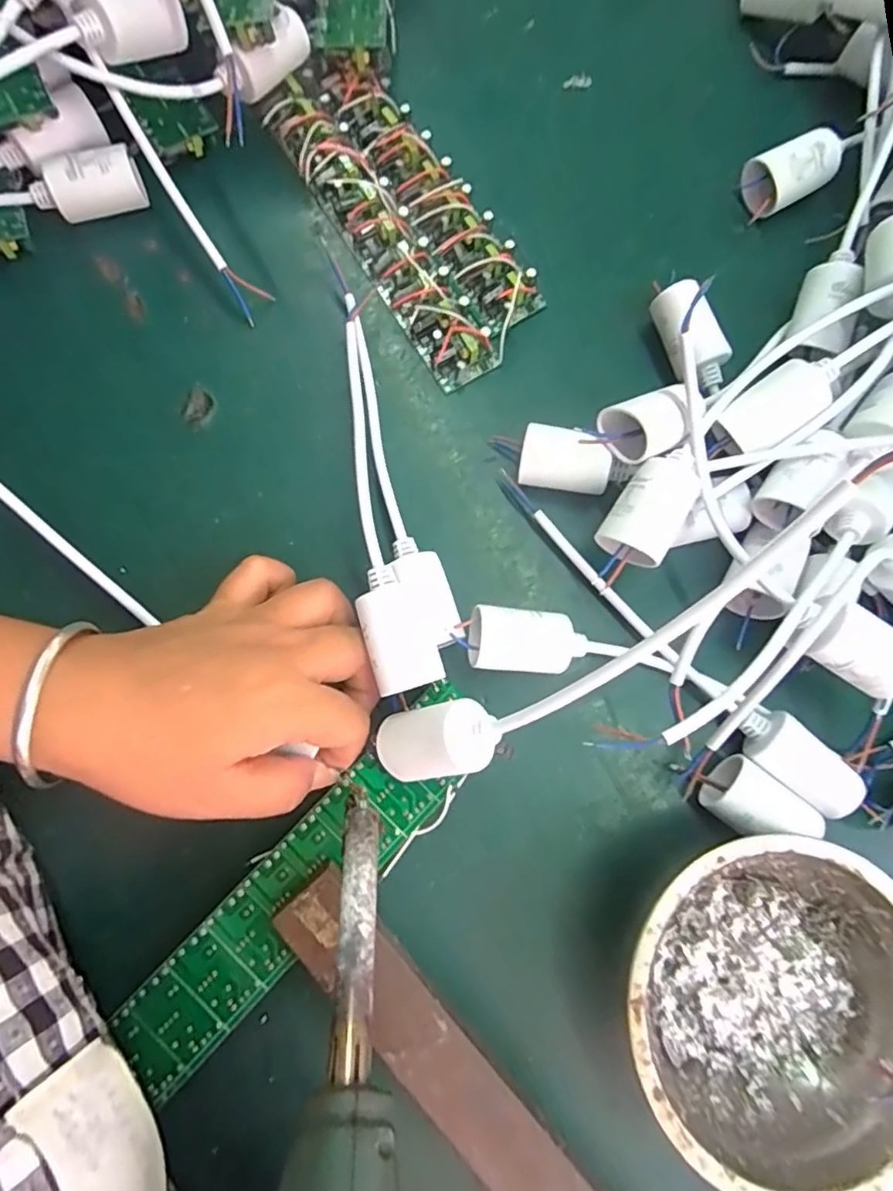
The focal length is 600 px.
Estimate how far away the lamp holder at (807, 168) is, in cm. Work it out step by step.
Opposite edges: (739, 197), (863, 132)
Actual span ≈ 7.7 cm
Span in pixels = sqrt((863 - 739)^2 + (197 - 132)^2) = 140 px
Depth = focal length * actual span / span in pixels = 600 * 7.7 / 140 = 33.0 cm
